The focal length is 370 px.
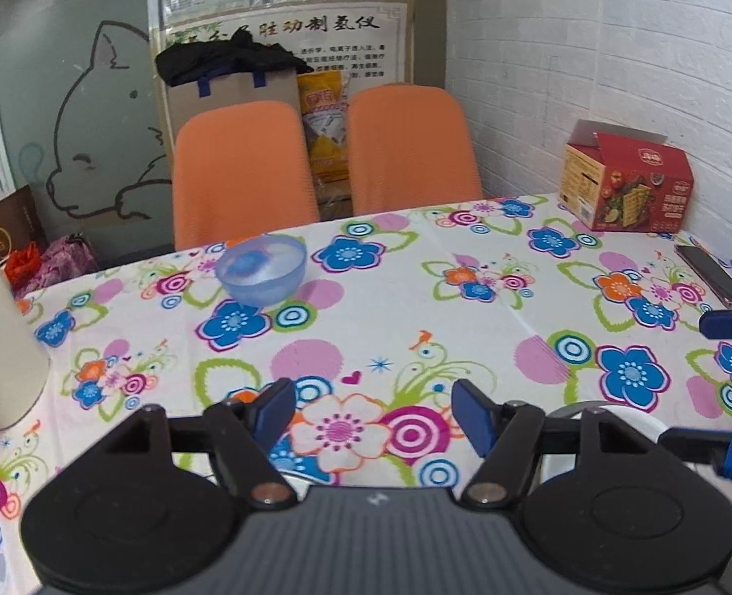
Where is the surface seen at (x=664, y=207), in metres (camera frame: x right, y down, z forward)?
(0.497, -0.151, 0.453)

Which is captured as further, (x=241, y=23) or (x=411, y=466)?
(x=241, y=23)

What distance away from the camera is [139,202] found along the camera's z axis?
1264 millimetres

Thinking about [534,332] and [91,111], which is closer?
[534,332]

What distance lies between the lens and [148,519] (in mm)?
47

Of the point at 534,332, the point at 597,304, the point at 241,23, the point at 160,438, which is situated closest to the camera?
the point at 160,438

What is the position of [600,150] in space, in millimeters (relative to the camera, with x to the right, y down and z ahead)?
(338, -214, 423)

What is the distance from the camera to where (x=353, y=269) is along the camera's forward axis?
0.426 metres

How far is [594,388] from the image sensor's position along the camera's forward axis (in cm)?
26.5

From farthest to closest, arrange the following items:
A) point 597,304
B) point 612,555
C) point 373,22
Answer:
point 373,22 > point 597,304 > point 612,555

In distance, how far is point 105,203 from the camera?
121.2cm

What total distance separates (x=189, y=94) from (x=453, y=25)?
952mm

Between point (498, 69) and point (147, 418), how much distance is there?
1202 mm

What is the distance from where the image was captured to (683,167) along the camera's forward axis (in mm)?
420

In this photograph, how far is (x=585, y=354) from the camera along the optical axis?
0.978ft

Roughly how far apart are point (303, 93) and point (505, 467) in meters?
1.293

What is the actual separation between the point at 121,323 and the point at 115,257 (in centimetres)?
130.7

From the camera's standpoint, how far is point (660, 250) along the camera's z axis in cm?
43.8

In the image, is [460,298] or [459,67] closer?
[460,298]

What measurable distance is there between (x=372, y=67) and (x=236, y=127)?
2.215 ft

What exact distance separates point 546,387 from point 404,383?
4.74 inches

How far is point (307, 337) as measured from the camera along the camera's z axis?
1.112 ft

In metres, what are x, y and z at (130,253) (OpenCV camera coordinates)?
(-1.036, -0.191, 1.365)
